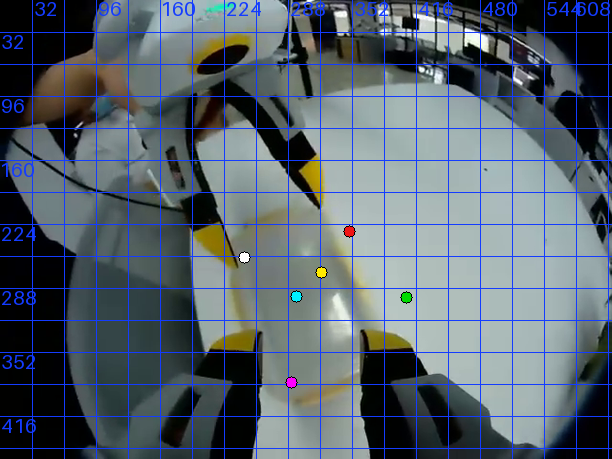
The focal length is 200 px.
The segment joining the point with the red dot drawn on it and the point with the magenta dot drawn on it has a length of 21 centimetres.
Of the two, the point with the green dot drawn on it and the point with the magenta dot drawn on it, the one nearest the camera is the point with the magenta dot drawn on it.
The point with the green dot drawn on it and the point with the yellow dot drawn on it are 11 centimetres apart.
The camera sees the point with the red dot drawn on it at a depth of 27 centimetres.
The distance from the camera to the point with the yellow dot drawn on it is 25 centimetres.
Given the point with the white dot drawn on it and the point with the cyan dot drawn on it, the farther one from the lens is the point with the white dot drawn on it.
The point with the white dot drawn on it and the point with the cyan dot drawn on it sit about 10 centimetres from each other.
